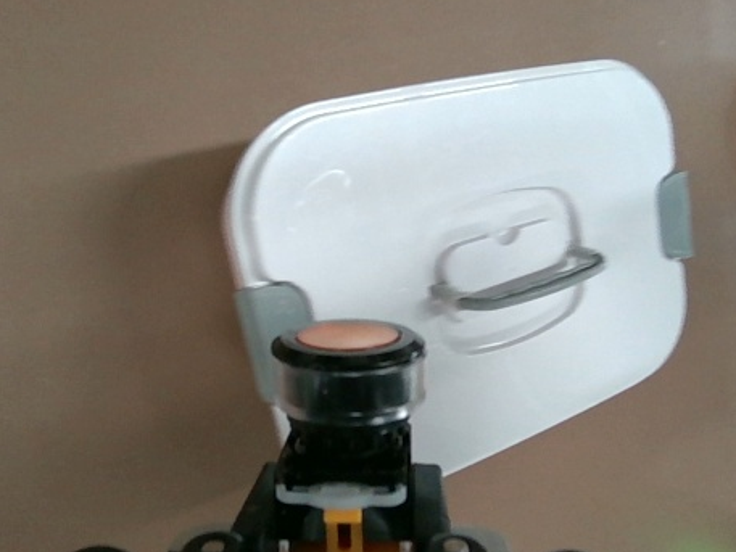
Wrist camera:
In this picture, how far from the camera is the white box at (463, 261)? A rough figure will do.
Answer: The depth is 0.38 m.
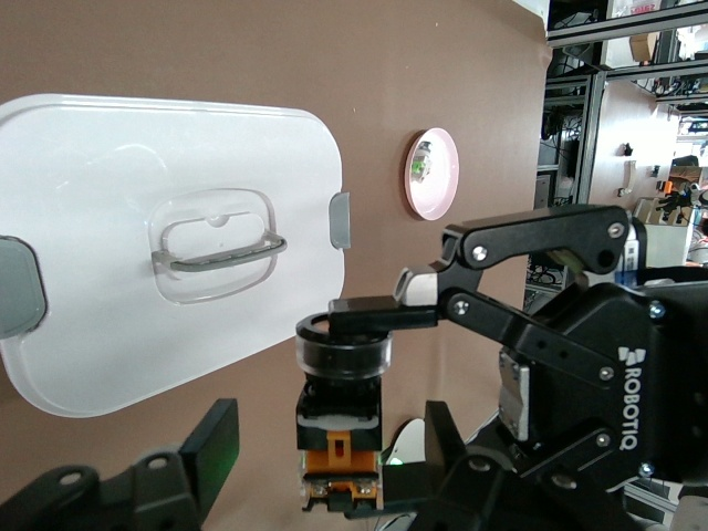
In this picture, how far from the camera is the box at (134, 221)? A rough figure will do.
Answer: The depth is 0.33 m.
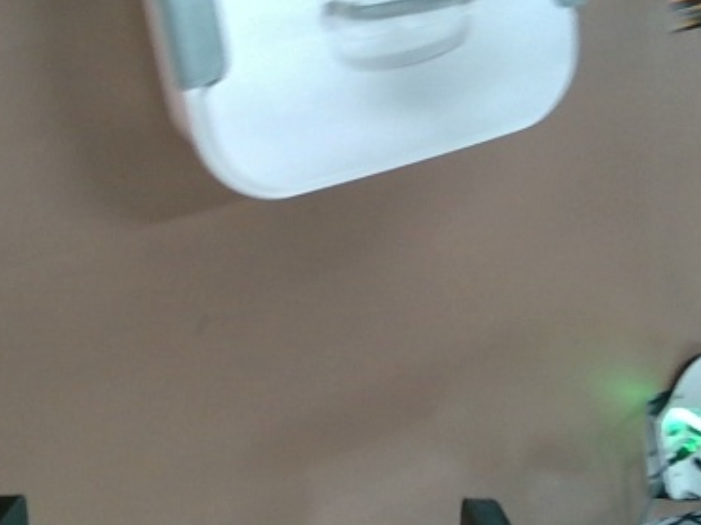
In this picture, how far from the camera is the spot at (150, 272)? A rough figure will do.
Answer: The depth is 0.62 m.
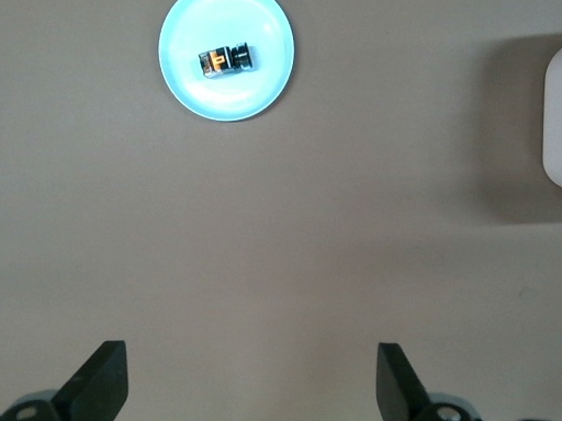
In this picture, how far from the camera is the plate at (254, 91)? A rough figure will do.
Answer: The depth is 0.59 m.
